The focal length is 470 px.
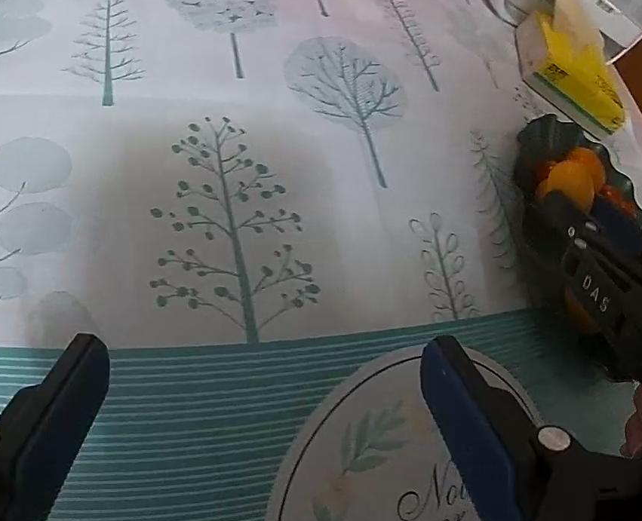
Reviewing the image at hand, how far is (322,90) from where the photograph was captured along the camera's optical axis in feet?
0.964

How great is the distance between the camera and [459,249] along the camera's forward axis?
294 mm

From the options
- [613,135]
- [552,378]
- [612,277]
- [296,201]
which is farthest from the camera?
[613,135]

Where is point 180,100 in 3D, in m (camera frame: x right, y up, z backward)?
(-0.079, 0.091, -0.244)

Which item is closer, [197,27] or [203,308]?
[203,308]

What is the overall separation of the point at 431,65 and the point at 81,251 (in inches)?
12.29

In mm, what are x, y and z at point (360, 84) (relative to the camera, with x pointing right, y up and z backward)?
(30, 123, -312)

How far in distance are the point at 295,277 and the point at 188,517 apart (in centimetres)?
12.8

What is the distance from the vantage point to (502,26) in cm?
46.9

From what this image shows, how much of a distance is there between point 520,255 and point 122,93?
288 mm

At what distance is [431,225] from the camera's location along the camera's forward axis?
0.291 m

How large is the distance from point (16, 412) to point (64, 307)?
0.385 feet

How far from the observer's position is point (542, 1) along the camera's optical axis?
430mm

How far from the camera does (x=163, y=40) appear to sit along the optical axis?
25.5 cm

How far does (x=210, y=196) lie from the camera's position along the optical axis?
0.232 m

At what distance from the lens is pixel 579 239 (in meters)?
0.203

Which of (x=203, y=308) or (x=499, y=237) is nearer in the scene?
(x=203, y=308)

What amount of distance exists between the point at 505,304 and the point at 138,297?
0.230 meters

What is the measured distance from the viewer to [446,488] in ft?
0.758

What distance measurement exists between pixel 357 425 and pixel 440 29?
362 millimetres

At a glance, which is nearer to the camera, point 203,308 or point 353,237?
point 203,308

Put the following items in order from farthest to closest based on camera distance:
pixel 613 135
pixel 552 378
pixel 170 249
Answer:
pixel 613 135 → pixel 552 378 → pixel 170 249

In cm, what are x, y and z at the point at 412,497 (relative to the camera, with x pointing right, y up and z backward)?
(5.1, -12.5, -22.0)
